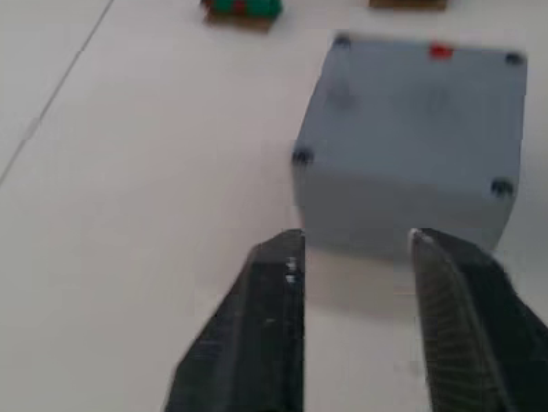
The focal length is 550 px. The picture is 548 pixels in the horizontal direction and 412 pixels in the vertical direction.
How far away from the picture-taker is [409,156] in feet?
0.56

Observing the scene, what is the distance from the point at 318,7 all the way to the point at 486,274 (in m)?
0.26

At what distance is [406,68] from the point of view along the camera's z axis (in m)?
0.19

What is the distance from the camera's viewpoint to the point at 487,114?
17.6cm

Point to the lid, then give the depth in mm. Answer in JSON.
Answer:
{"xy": [416, 104], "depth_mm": 182}

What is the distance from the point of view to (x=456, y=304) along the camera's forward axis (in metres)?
0.07

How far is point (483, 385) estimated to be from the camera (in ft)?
0.20

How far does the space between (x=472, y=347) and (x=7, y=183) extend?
0.26 meters

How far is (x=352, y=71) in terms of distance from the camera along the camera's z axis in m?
0.20

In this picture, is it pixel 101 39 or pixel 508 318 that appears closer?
pixel 508 318

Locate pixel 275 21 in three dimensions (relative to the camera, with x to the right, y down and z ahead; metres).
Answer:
(0.001, -0.103, 0.302)

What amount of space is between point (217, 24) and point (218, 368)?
274 mm

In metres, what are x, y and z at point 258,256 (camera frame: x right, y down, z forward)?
(-0.002, 0.007, 0.080)

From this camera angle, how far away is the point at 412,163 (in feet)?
0.55

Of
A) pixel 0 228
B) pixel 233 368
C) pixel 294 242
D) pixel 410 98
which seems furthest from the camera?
pixel 0 228

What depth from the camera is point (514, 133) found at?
0.17 metres

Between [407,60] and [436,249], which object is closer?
[436,249]
